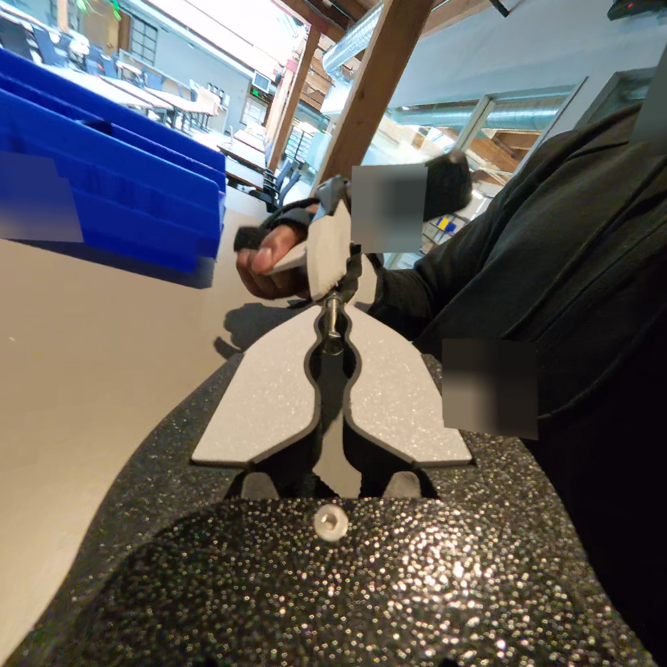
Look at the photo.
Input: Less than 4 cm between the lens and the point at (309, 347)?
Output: No
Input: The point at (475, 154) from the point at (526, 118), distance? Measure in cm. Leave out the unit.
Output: 107.3
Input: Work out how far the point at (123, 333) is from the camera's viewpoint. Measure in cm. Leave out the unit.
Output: 20.7
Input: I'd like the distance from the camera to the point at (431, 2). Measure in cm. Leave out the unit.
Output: 125.6
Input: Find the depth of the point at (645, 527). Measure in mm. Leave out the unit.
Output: 178
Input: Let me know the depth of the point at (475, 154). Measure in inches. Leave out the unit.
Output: 136.6
